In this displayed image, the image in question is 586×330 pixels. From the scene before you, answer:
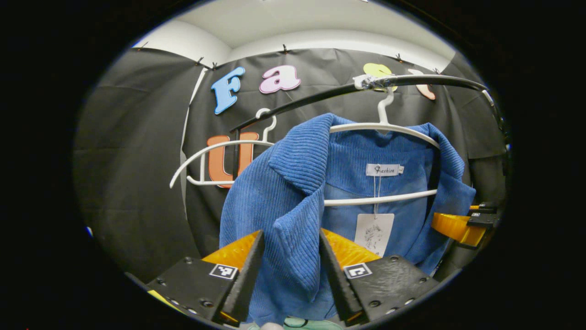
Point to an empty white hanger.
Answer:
(208, 149)

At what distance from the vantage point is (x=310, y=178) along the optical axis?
4.58 inches

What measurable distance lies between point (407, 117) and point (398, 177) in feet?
1.995

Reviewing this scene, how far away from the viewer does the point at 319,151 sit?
0.396 ft

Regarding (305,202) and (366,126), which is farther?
(366,126)

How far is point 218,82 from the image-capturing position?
26.04 inches

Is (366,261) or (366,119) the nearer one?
(366,261)

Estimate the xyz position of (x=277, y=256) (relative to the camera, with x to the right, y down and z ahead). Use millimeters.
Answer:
(-15, 98, 120)

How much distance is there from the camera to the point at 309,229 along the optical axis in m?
0.102

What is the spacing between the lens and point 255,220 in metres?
0.131

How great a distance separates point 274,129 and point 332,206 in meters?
0.539

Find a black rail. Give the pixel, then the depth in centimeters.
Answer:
[311,99], 21.1 centimeters

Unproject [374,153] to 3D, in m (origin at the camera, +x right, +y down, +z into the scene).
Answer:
(0.094, -0.020, 0.149)

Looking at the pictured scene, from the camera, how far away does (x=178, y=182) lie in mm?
589

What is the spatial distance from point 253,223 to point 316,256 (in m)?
0.069

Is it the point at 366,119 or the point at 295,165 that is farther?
the point at 366,119

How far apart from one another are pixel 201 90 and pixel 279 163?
0.966m

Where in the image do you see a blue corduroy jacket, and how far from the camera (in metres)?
(293,183), 0.117 metres

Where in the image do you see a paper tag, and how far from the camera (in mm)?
[373,232], 150 mm

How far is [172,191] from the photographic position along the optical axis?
0.554 meters

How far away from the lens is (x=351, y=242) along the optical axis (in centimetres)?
9.9
